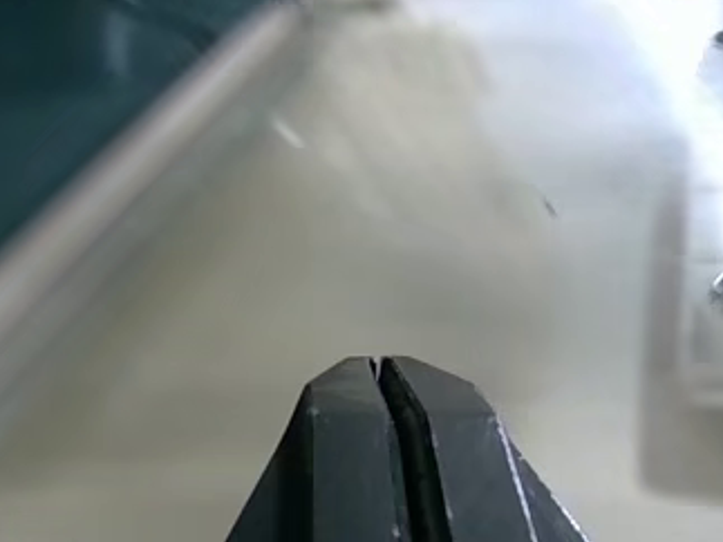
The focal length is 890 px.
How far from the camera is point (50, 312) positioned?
0.201 meters

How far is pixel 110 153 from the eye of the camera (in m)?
0.245

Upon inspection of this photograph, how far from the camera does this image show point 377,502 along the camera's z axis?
66 mm

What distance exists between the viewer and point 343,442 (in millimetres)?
72

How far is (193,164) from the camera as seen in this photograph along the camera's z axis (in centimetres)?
26.9
